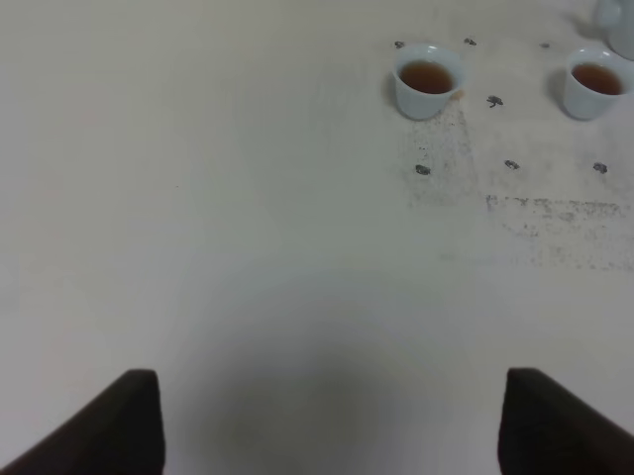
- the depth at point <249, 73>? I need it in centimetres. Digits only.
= 49.6
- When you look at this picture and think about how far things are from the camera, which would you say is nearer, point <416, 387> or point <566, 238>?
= point <416, 387>
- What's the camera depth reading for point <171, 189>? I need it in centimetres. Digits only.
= 42.1
